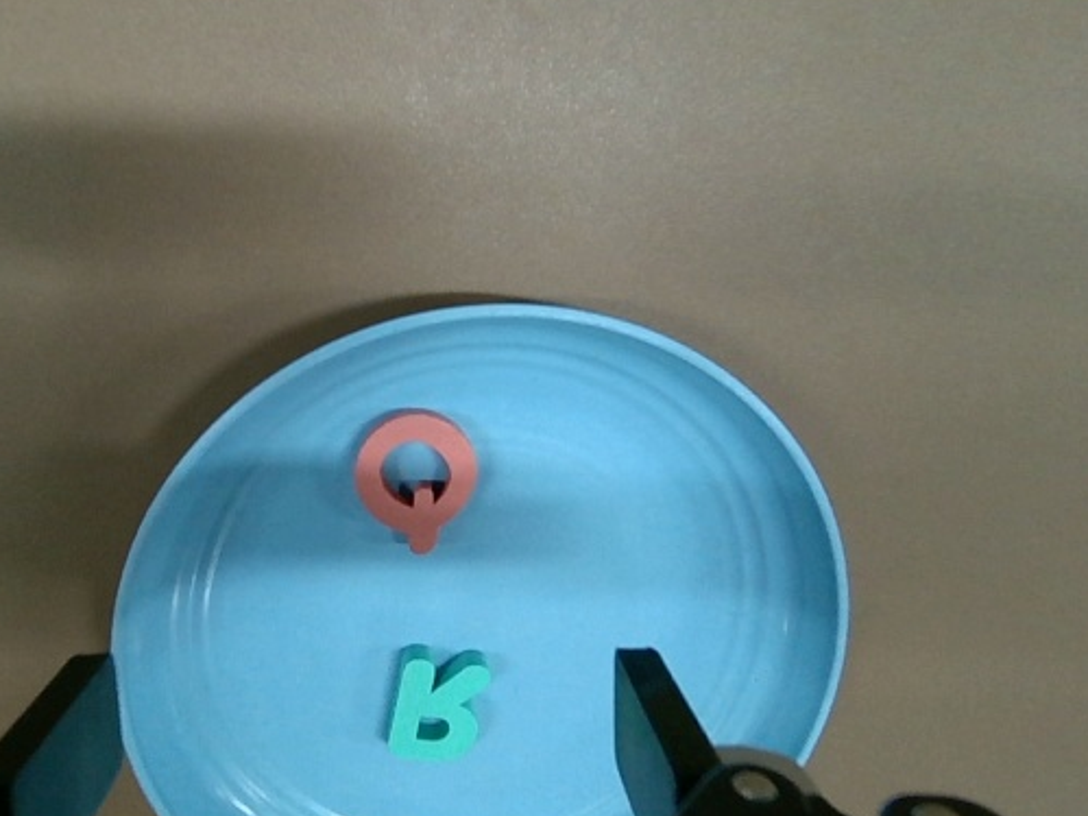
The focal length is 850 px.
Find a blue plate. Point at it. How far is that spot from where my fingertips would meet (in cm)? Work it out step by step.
Where the fingertips would meet: pixel (367, 662), depth: about 16.4 cm
Blue plate: pixel (648, 509), depth: about 23.8 cm
Ahead = object depth - fingertip depth = 23.8 - 16.4 = 7.4 cm
Right of the fingertips: about 7.4 cm
Down from the fingertips: about -1.6 cm
Straight-line distance = sqrt(ahead^2 + right^2 + down^2) = sqrt(7.4^2 + 7.4^2 + (-1.6)^2) = 10.6 cm
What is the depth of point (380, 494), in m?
0.22
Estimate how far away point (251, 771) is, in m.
0.24
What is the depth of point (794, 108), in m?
0.22
